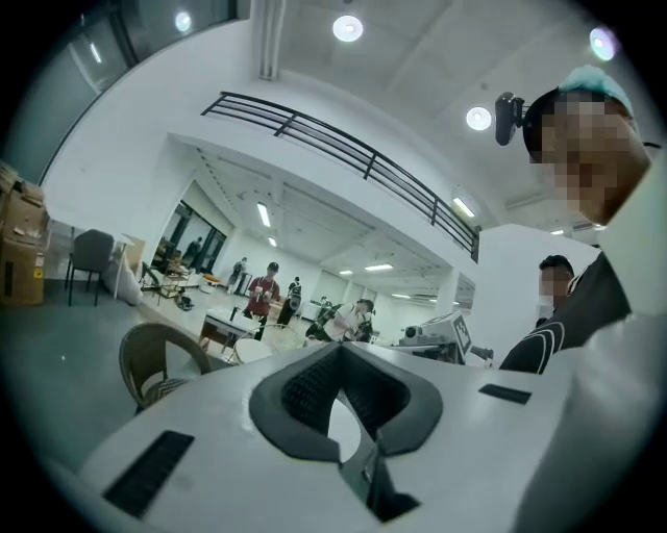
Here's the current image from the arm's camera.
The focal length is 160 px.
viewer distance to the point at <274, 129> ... 184.5 centimetres
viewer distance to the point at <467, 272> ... 265.0 centimetres
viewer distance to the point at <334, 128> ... 210.7 centimetres
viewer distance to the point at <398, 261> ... 399.1 centimetres
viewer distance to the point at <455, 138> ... 260.5 centimetres
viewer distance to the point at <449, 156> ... 284.0 centimetres
